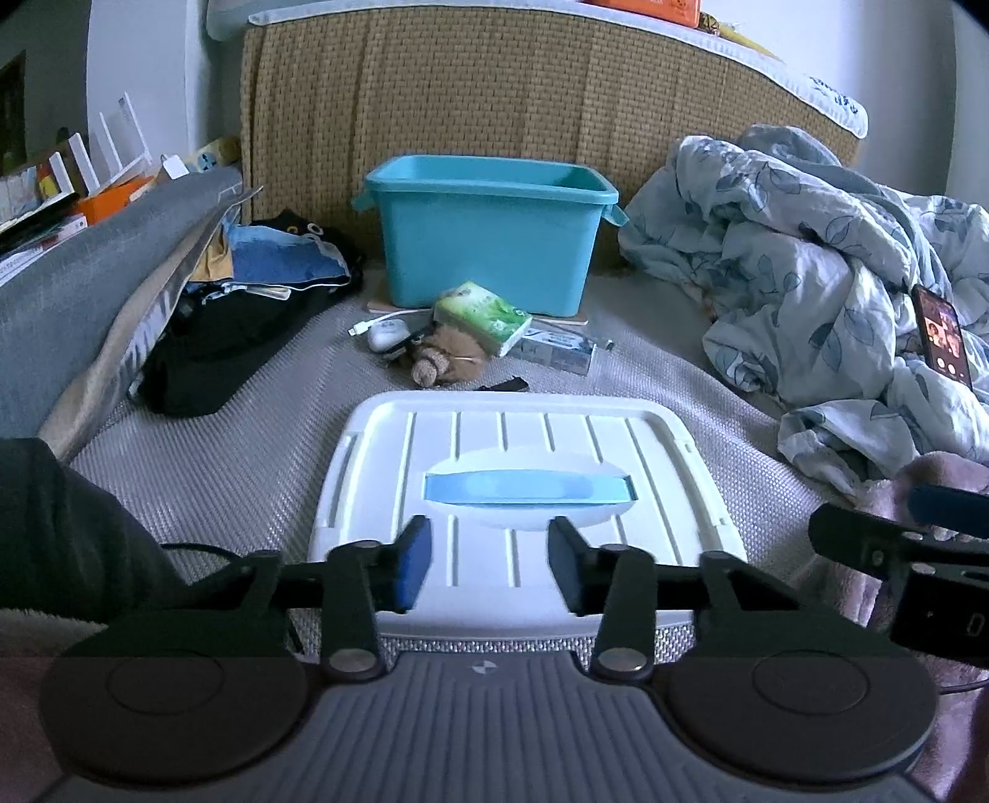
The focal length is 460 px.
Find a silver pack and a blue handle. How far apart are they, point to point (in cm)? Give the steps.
Silver pack: at (557, 349), depth ~ 42.6 cm
Blue handle: at (526, 485), depth ~ 29.2 cm
Difference across the image ~ 11.3 cm
Depth difference = 42.6 - 29.2 = 13.4 cm
Straight-line distance = sqrt(difference across the image**2 + depth difference**2) = sqrt(11.3**2 + 13.4**2) = 17.5 cm
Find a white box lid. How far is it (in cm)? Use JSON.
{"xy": [526, 445], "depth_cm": 32.2}
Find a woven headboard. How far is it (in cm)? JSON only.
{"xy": [495, 93], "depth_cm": 56.5}
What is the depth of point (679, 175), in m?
0.504
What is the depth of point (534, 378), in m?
0.420
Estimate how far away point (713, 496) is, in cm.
28.9
